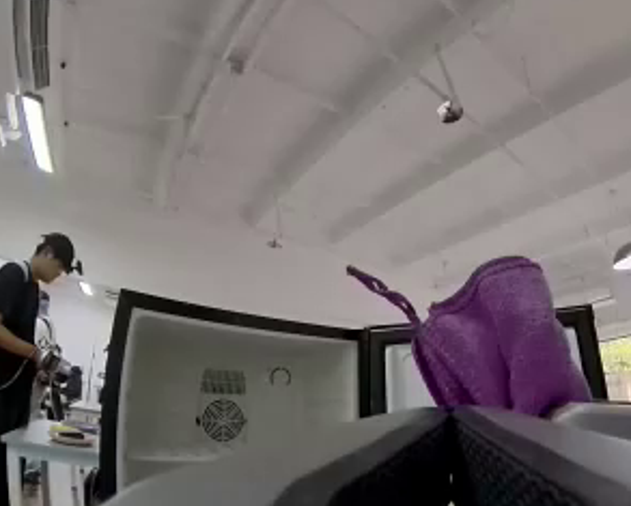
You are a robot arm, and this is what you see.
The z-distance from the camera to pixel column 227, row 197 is 4.94 m.
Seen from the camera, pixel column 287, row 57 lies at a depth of 2.74 m.
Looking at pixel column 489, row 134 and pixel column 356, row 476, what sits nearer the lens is pixel column 356, row 476.
